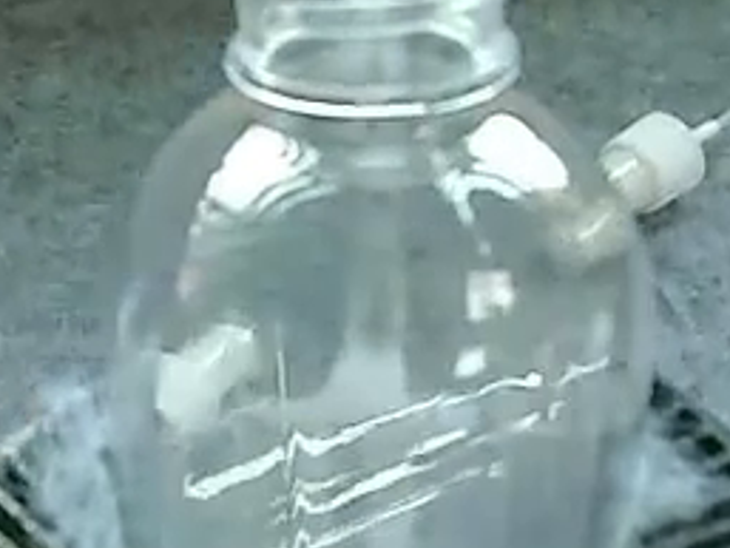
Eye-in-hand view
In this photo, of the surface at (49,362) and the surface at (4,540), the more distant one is the surface at (49,362).
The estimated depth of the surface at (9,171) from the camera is 33.3 centimeters.
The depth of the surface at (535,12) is 39.8 centimeters.
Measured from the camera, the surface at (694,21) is 40.4 centimeters away.
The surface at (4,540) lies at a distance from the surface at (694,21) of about 34.0 centimeters.
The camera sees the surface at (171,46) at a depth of 37.1 centimeters.
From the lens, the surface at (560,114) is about 37.2 centimeters away.
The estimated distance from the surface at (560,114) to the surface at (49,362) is 16.3 centimeters.
